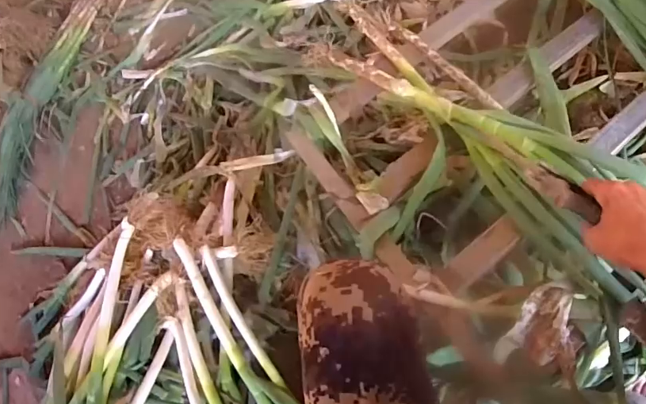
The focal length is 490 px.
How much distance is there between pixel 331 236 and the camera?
1.03m

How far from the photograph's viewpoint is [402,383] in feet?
1.62

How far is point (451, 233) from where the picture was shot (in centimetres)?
90.4

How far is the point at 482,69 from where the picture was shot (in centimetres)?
108.0

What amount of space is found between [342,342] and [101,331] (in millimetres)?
582

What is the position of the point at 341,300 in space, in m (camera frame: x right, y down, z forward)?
(0.016, 0.097, 0.478)

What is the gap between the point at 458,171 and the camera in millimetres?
919

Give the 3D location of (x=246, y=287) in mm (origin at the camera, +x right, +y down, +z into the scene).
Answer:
(-175, 184, 1059)

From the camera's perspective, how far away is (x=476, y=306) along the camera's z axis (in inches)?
22.81

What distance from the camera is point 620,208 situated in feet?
1.30

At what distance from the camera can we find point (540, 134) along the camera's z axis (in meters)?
0.60

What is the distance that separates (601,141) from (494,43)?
604mm

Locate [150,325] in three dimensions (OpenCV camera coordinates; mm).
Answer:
(-345, 229, 877)

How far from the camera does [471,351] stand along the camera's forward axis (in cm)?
57.6
